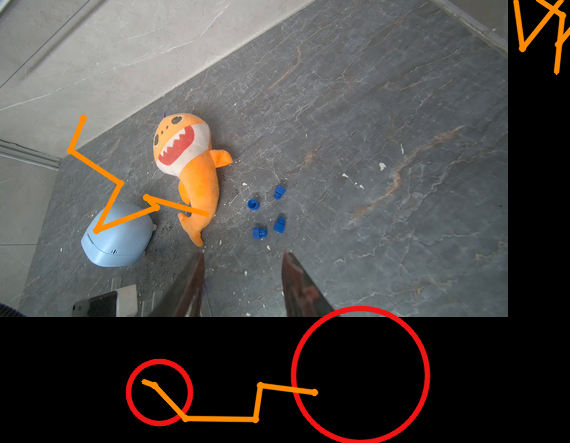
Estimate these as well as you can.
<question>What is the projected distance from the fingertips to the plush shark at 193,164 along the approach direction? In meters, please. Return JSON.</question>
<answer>{"result_m": 0.200}</answer>
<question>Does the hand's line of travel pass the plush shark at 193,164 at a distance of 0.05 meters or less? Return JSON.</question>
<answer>{"result": false}</answer>
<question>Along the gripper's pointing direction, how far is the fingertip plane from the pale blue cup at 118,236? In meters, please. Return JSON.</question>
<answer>{"result_m": 0.149}</answer>
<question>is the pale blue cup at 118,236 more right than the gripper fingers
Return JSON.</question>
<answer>{"result": false}</answer>
